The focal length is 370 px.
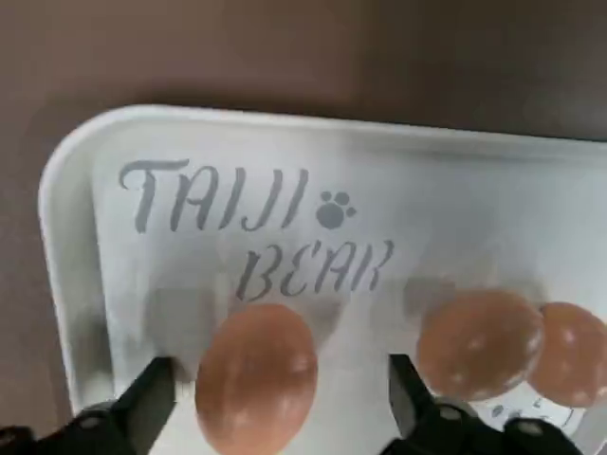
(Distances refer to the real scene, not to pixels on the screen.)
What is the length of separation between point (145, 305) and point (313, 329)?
70 mm

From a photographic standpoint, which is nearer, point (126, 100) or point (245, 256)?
point (126, 100)

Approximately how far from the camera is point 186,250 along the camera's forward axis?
0.439ft

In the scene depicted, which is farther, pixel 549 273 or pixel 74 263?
pixel 549 273

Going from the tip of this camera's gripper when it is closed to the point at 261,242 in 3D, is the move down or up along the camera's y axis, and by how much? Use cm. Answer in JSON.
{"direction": "up", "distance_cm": 5.0}

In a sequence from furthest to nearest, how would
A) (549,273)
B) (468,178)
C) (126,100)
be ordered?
(549,273) > (468,178) > (126,100)

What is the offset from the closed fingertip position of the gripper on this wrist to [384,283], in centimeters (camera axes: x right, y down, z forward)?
(4.4, -3.0, 0.9)

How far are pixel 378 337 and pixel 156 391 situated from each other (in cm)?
10.0

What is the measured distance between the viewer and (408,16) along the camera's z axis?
12.9 centimetres

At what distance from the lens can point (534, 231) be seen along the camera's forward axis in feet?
0.589

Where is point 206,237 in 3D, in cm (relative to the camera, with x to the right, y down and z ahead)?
(-3.6, 0.3, 13.4)

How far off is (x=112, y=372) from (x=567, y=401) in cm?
20.9

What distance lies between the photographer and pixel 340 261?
15.4cm

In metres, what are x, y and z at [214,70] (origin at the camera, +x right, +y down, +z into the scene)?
(-0.029, -0.051, 0.118)

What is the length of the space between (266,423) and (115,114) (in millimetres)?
112

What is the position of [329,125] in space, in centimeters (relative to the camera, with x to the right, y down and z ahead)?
(0.9, -3.6, 12.7)

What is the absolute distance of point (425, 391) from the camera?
4.35 inches

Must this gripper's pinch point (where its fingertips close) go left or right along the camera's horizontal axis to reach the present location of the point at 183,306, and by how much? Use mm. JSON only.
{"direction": "left", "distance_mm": 38}

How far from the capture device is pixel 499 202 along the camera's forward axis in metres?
0.167

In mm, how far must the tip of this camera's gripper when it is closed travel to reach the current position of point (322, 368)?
26

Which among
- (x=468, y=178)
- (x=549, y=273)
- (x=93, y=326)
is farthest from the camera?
(x=549, y=273)

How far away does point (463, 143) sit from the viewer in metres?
0.151

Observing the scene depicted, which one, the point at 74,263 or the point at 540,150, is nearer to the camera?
the point at 74,263

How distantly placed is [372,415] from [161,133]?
0.170 meters

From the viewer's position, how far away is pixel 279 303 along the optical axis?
0.153 metres

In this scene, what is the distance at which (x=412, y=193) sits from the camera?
0.500ft
